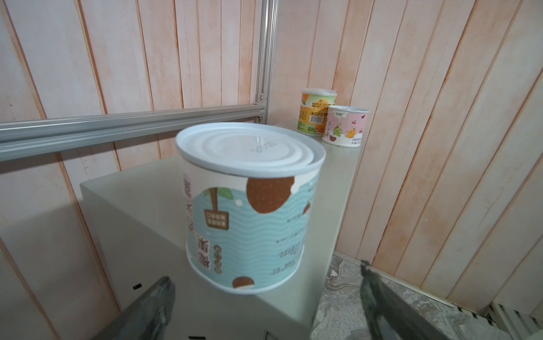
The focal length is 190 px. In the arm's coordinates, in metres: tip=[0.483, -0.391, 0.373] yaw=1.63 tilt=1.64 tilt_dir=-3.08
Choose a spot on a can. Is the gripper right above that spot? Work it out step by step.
Can: pixel (261, 158)
Spot straight below the gripper: (264, 285)
Error right in the picture: about -0.004 m
Error up in the picture: about 0.013 m
Picture right, in the arm's axes = (cos(yaw), sin(yaw)) = (cos(1.63), sin(1.63)) = (-0.059, 0.998)
Picture up, in the arm's axes = (-sin(yaw), cos(yaw)) = (-0.998, -0.059)
Move = error right * picture right + error up * picture up = -0.004 * (-0.059, 0.998) + 0.013 * (-0.998, -0.059) = (-0.013, -0.005) m
New position = tip + move = (0.483, -0.391) + (-0.013, -0.005) = (0.470, -0.396) m
Distance to move = sqrt((-0.013)^2 + (-0.005)^2) = 0.014 m
Lined up (within 0.02 m)? 0.014 < 0.02, so yes
